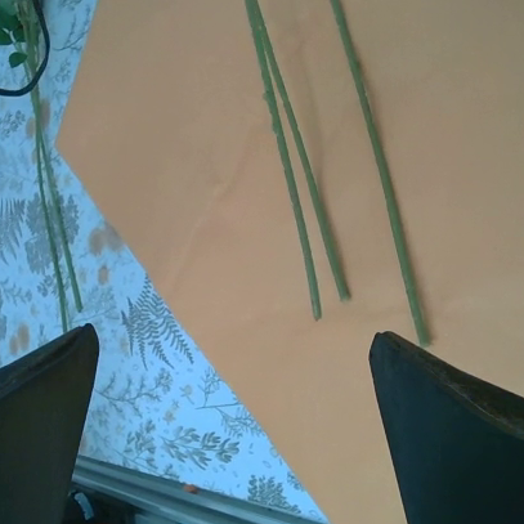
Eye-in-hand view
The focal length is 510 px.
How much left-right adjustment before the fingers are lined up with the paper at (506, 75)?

Right: 14.3 cm

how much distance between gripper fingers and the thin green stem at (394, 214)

19.9 cm

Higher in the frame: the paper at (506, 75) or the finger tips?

The paper at (506, 75)

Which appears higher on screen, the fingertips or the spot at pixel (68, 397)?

The fingertips

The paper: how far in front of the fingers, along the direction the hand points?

17.1 cm

